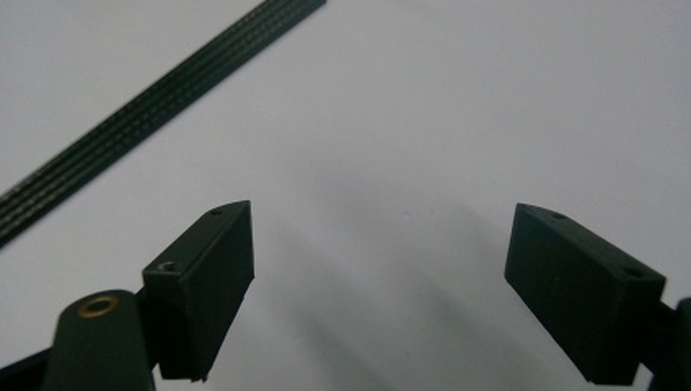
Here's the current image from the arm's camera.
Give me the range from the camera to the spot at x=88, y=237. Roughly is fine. Approx. 0.14 m.
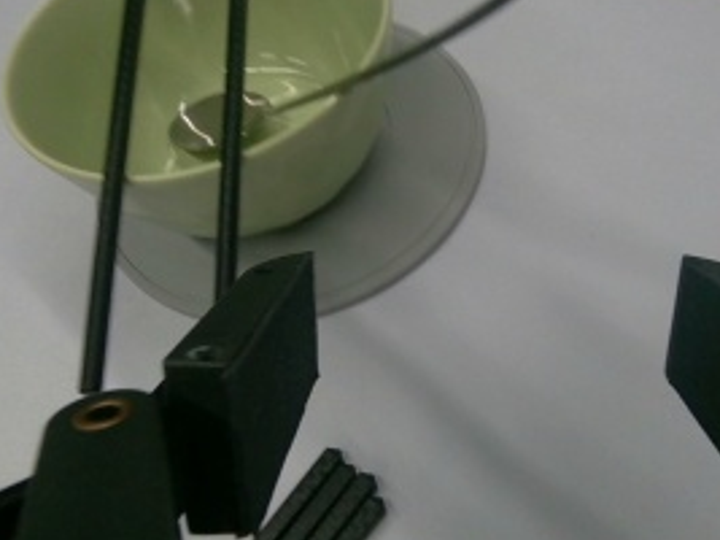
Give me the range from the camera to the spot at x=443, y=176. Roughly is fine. Approx. 0.22 m.
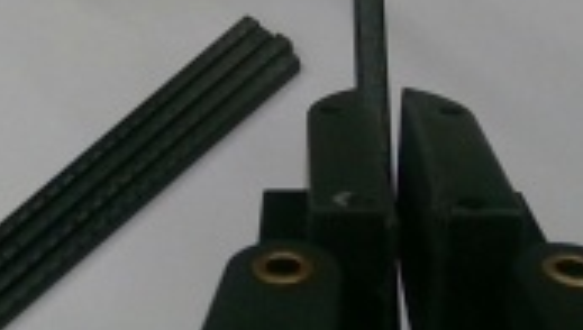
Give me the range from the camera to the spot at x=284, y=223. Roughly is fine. Approx. 0.09 m.
